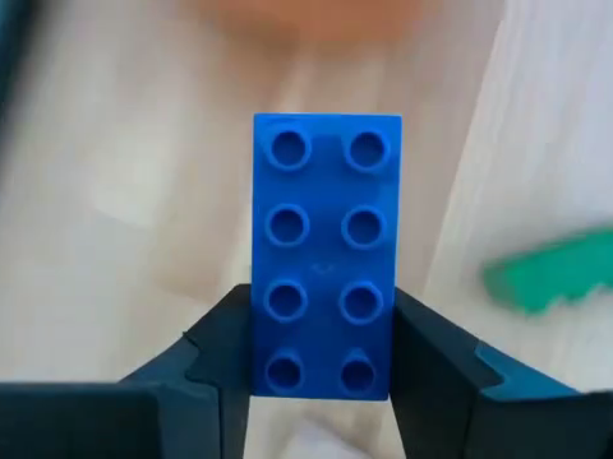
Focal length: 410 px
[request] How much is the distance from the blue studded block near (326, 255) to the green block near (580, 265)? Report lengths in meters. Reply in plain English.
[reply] As the crow flies, the blue studded block near (326, 255) to the green block near (580, 265) is 0.149 m.
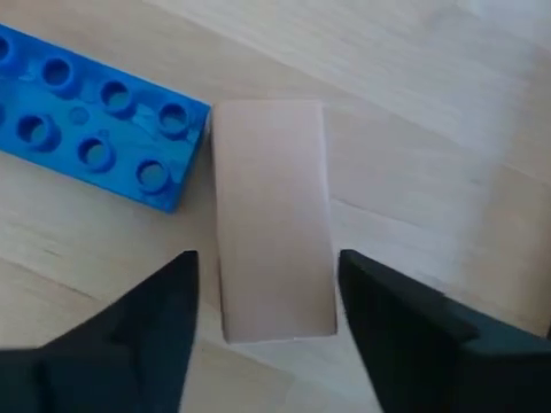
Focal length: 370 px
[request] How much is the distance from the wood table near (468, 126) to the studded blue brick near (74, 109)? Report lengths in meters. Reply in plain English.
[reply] As the crow flies, the wood table near (468, 126) to the studded blue brick near (74, 109) is 0.134 m.
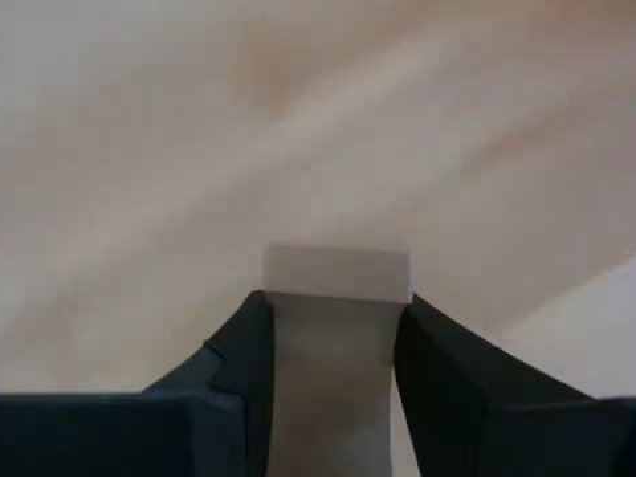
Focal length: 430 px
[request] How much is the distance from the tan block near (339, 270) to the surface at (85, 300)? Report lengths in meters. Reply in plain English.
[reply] As the crow flies, the tan block near (339, 270) to the surface at (85, 300) is 0.098 m.
